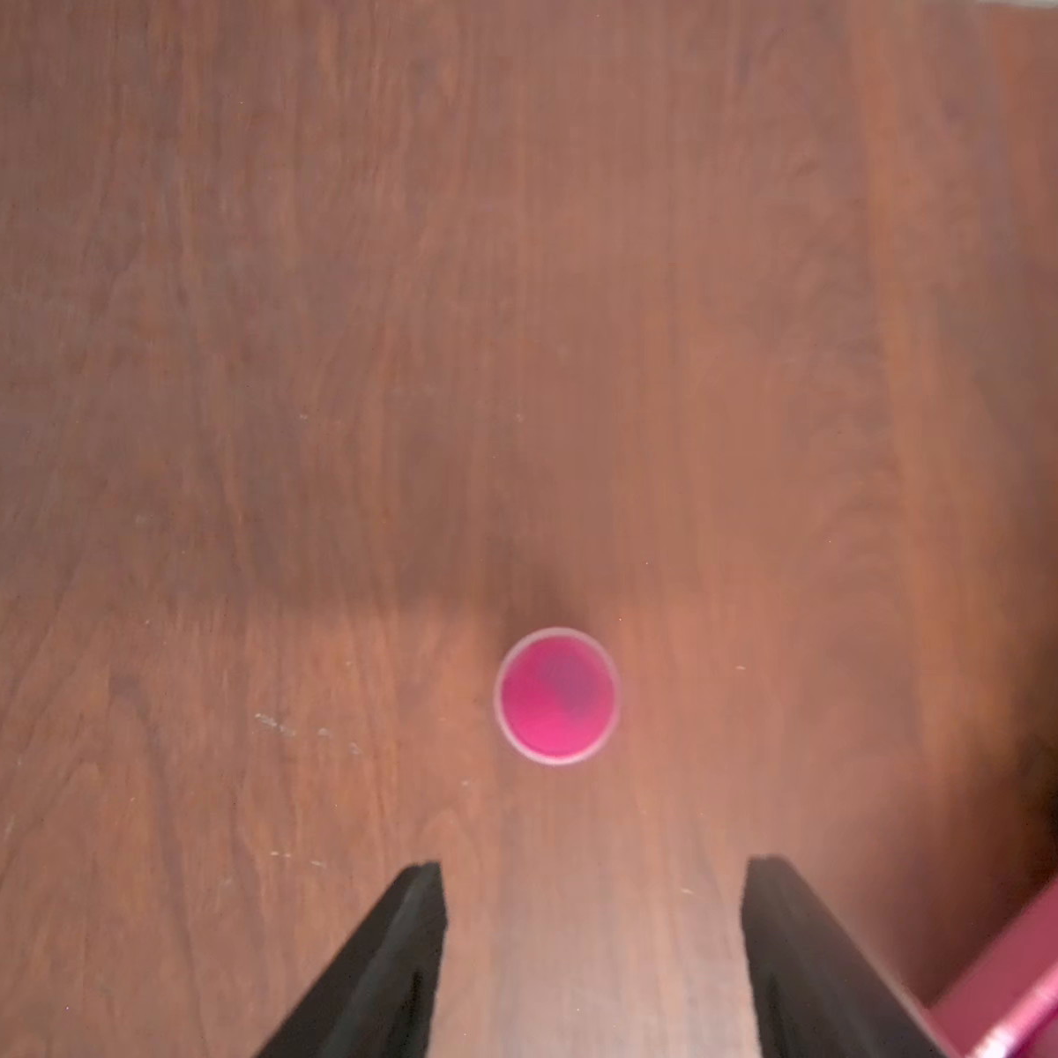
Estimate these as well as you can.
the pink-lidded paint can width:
1.4 inches.
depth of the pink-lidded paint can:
6.1 inches.
